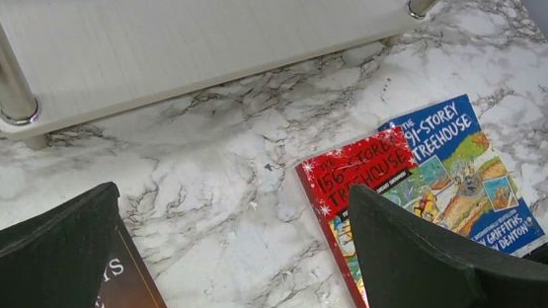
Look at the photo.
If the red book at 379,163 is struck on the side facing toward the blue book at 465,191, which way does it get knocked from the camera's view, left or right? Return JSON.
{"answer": "left"}

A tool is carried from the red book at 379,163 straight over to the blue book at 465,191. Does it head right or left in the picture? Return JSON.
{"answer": "right"}

